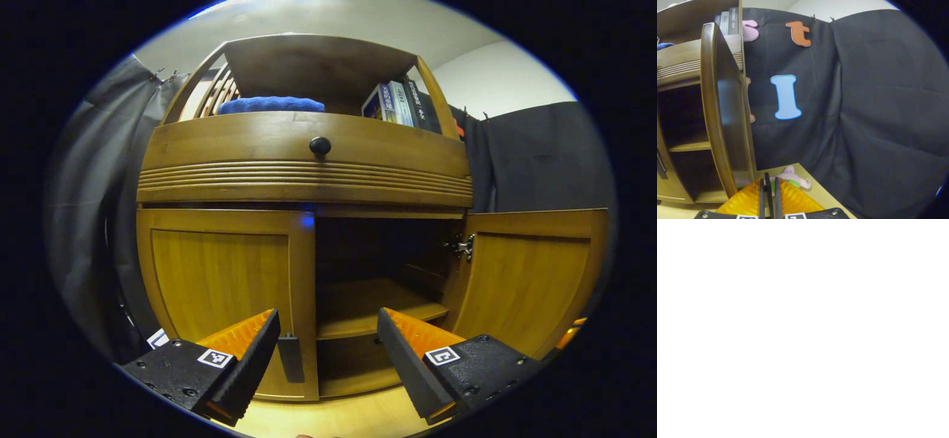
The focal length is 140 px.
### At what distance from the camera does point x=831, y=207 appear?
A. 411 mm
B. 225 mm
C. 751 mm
A

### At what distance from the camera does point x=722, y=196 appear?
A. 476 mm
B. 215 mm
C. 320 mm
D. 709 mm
C

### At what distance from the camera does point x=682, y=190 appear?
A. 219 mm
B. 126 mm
A

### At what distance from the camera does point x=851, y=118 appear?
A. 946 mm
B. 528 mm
A

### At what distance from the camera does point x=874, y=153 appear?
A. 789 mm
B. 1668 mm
A

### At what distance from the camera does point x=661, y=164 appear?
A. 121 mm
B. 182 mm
B

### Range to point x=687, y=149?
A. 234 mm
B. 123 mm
A

